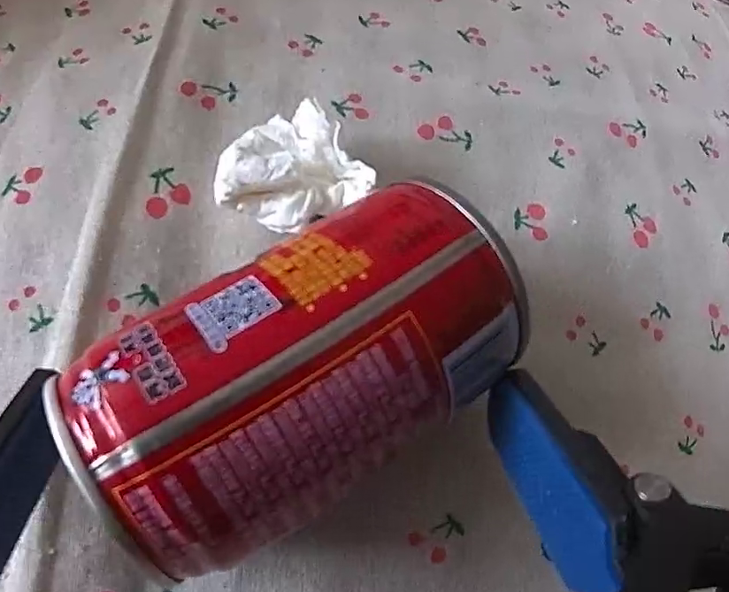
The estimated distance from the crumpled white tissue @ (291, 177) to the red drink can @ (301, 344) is 64 mm.
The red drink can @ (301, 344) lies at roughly 87 mm from the camera.
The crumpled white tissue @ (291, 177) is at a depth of 138 mm.
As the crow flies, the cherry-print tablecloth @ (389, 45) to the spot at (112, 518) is 176 mm.
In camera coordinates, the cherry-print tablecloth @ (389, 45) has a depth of 186 mm.
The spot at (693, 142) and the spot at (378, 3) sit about 146 mm from each other.
